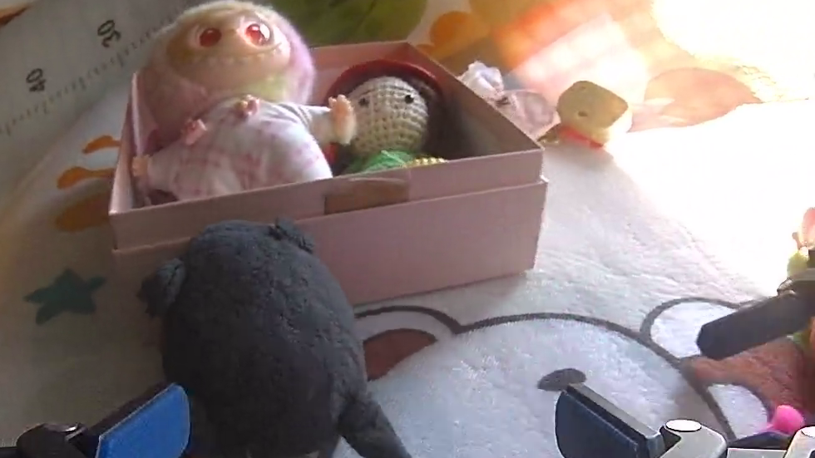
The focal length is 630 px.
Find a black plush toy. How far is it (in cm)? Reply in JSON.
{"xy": [259, 331], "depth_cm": 19.0}
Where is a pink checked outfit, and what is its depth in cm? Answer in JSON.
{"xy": [234, 123], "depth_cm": 28.4}
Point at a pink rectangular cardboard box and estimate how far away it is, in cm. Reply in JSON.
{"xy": [334, 223], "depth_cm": 26.3}
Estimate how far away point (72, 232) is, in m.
0.34
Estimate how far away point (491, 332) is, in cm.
27.8
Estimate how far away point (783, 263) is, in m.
0.31
